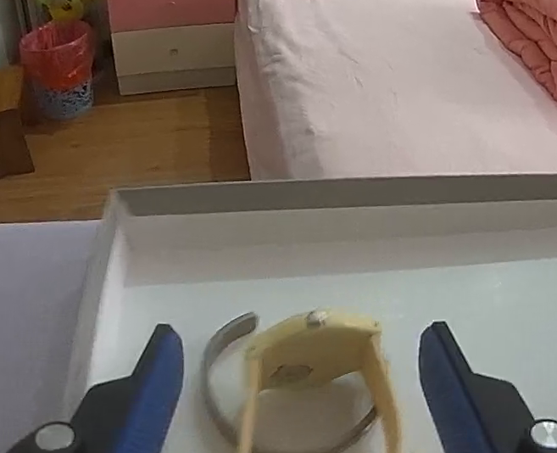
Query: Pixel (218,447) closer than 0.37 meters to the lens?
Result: yes
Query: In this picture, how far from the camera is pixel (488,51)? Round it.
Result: 113 centimeters
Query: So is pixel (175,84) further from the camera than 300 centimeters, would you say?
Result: no
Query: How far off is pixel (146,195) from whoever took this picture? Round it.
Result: 22 centimeters
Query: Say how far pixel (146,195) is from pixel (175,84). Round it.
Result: 165 centimeters
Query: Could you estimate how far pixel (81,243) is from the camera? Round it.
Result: 24 centimeters
